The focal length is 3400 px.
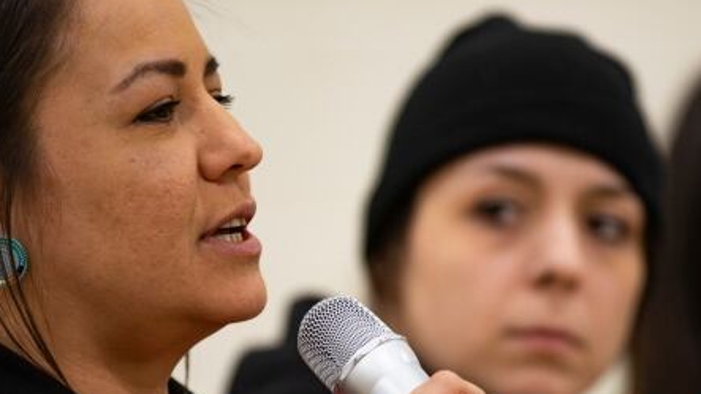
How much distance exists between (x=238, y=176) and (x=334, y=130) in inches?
189

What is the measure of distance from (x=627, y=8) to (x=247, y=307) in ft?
19.1

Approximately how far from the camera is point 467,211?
497 cm

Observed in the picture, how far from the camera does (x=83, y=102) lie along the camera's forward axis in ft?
9.44

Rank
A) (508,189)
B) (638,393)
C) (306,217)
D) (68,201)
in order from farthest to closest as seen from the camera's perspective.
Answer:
(306,217) → (638,393) → (508,189) → (68,201)

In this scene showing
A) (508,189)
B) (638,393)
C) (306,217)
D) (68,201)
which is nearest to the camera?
(68,201)

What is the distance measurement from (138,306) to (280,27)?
4826mm

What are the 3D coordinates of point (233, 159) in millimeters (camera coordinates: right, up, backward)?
(-102, 33, -2965)

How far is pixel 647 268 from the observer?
5302 mm

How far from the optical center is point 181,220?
2.90 metres

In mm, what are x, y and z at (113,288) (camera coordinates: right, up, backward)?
(-203, -78, -2900)

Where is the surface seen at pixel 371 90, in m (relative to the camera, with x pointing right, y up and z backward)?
(0.05, 0.25, -8.12)

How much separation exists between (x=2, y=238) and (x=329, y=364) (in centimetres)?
31

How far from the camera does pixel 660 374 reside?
248 inches

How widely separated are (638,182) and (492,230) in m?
0.27

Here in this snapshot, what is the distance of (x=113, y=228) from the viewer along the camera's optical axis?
9.40ft

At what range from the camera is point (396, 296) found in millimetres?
5181

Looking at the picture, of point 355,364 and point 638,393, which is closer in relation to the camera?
point 355,364

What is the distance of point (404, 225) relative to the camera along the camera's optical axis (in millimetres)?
5179

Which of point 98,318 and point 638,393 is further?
point 638,393

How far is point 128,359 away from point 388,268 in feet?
7.28

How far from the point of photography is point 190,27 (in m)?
3.06

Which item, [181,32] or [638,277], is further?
[638,277]
